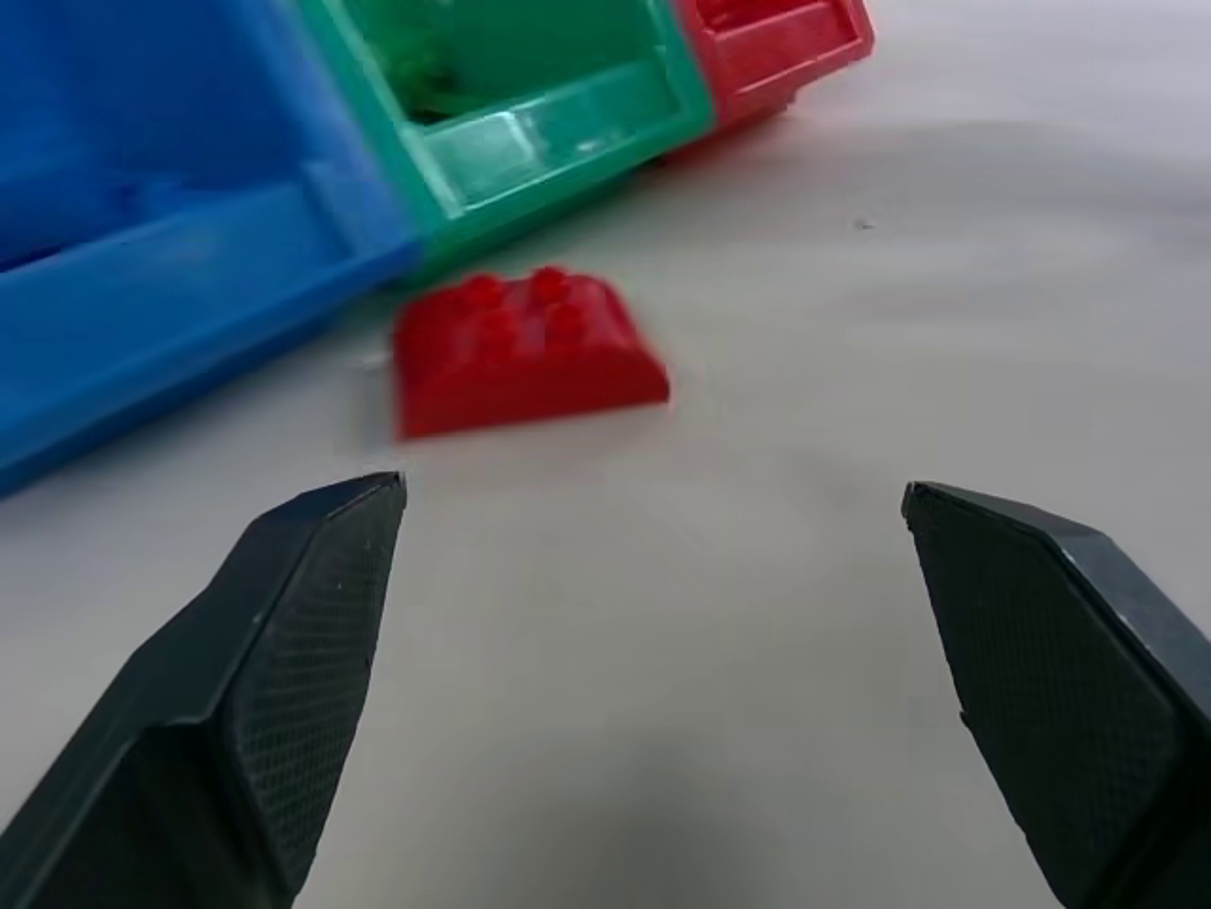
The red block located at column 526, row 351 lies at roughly 16.7 centimetres from the camera.
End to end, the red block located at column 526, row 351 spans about 5.9 centimetres.
